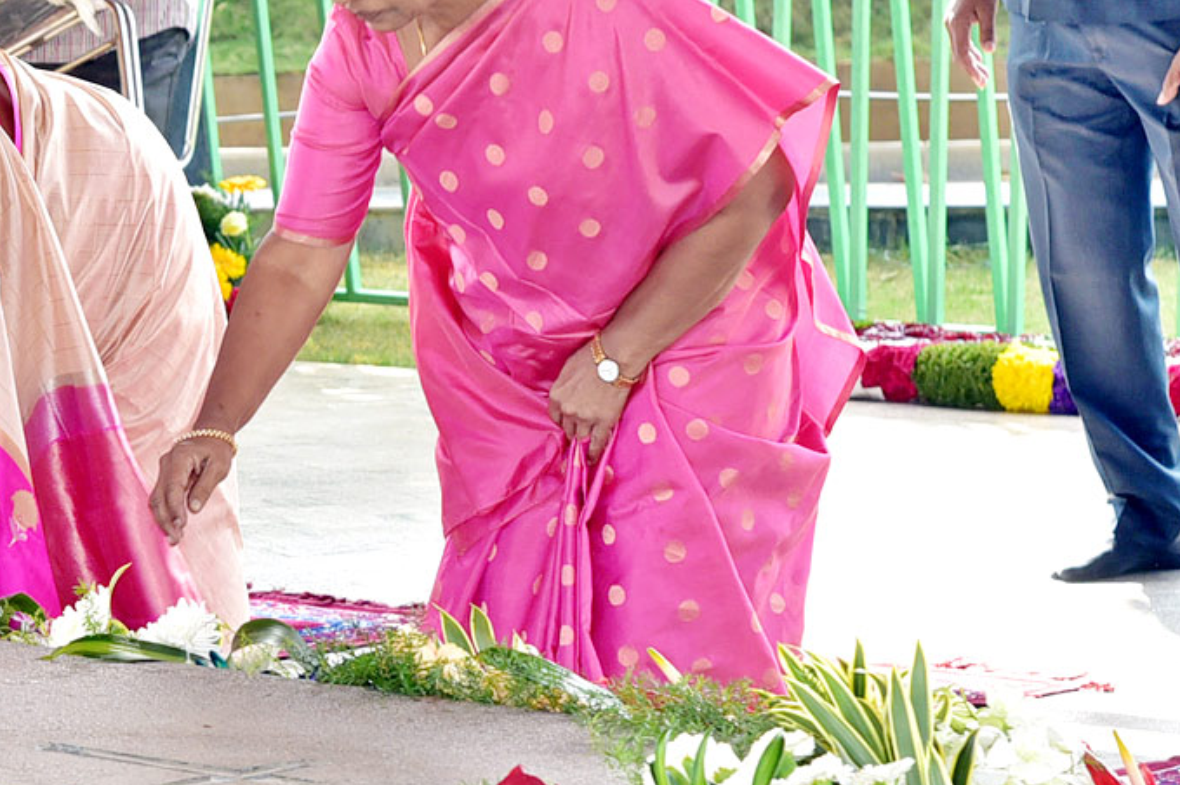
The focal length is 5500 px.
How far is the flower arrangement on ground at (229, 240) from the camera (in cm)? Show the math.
Endpoints: (196, 186), (231, 305)
Real size ≈ 23.2 cm
Apparent size = √((231 - 196)² + (305 - 186)²) = 124 px
Distance = focal length × real size / apparent size = 5500 × 23.2 / 124 = 1029.0 cm
